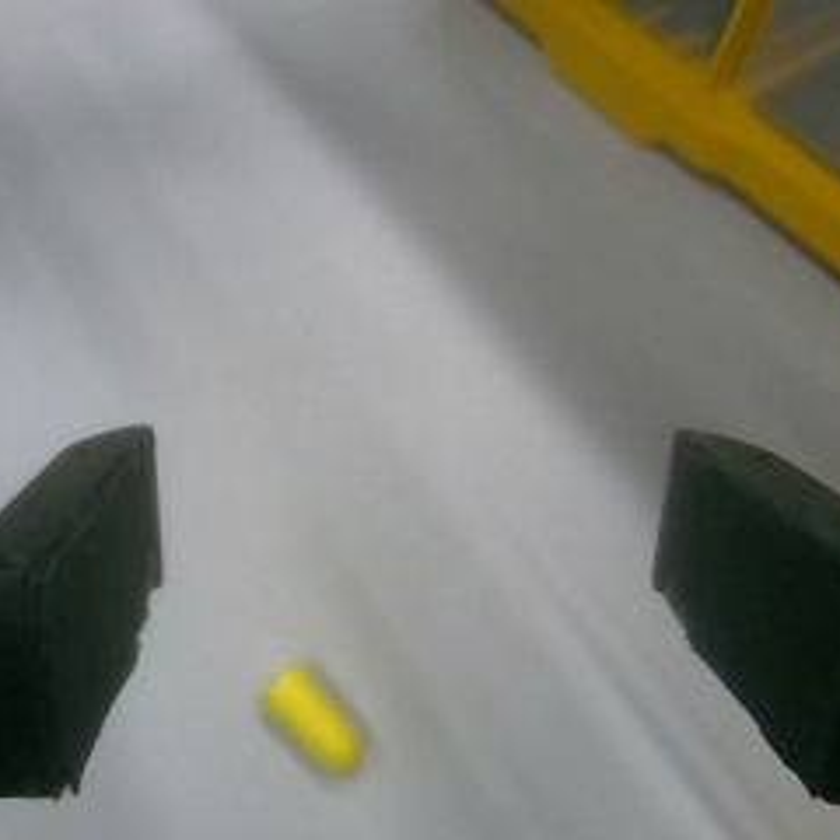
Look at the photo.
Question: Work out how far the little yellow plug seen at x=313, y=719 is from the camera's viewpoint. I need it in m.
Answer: 0.166 meters

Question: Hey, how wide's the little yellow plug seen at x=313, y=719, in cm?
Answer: 1.2 centimeters

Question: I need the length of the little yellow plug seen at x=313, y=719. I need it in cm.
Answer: 2.6 centimeters

